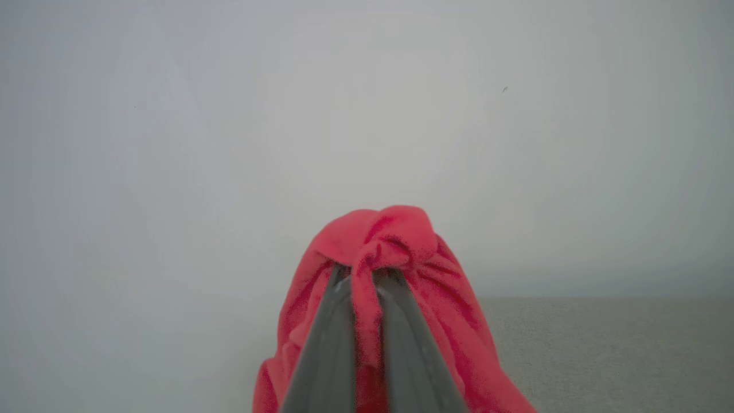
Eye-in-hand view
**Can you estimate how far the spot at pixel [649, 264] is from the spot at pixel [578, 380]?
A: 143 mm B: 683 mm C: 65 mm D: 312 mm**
D

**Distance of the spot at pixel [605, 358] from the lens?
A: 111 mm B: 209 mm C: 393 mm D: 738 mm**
C

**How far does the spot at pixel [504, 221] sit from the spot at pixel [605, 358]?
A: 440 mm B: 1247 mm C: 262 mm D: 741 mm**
C

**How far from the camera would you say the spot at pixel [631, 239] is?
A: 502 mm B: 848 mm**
A

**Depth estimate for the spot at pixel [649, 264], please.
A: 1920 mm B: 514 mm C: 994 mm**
B

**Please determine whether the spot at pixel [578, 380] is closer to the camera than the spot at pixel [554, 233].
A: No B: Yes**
B

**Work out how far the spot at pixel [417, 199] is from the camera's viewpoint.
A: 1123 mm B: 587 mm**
B

